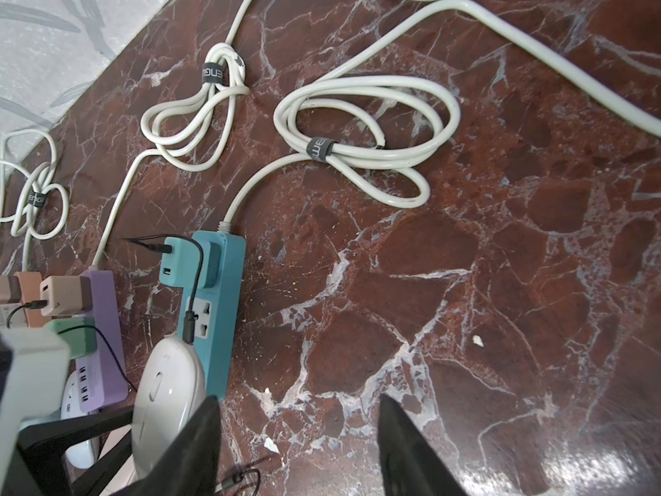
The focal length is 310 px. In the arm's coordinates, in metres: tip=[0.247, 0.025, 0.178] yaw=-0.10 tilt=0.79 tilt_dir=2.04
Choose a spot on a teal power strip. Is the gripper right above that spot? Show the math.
Teal power strip: pixel (216, 300)
Where the gripper would land: (403, 339)
Error right in the image ≈ -0.163 m
Error up in the image ≈ 0.025 m
Image right, in the arm's axes = (cos(yaw), sin(yaw)) = (cos(-0.10), sin(-0.10)) = (0.995, -0.100)
Image up, in the arm's axes = (-sin(yaw), cos(yaw)) = (0.100, 0.995)
Move = error right * image right + error up * image up = -0.163 * (0.995, -0.100) + 0.025 * (0.100, 0.995) = (-0.160, 0.041) m
Target = tip + move = (0.247, 0.025) + (-0.160, 0.041) = (0.087, 0.066) m
Distance to move = sqrt((-0.160)^2 + 0.041^2) = 0.165 m
Lined up (within 0.02 m)? 0.165 >= 0.02, so no
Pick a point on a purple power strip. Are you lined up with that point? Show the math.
Purple power strip: pixel (103, 386)
Where the gripper would land: (403, 339)
Error right in the image ≈ -0.334 m
Error up in the image ≈ -0.070 m
Image right, in the arm's axes = (cos(yaw), sin(yaw)) = (cos(-0.10), sin(-0.10)) = (0.995, -0.100)
Image up, in the arm's axes = (-sin(yaw), cos(yaw)) = (0.100, 0.995)
Move = error right * image right + error up * image up = -0.334 * (0.995, -0.100) + (-0.070) * (0.100, 0.995) = (-0.339, -0.036) m
Target = tip + move = (0.247, 0.025) + (-0.339, -0.036) = (-0.092, -0.011) m
Distance to move = sqrt((-0.339)^2 + (-0.036)^2) = 0.341 m
Lined up (within 0.02 m)? 0.341 >= 0.02, so no
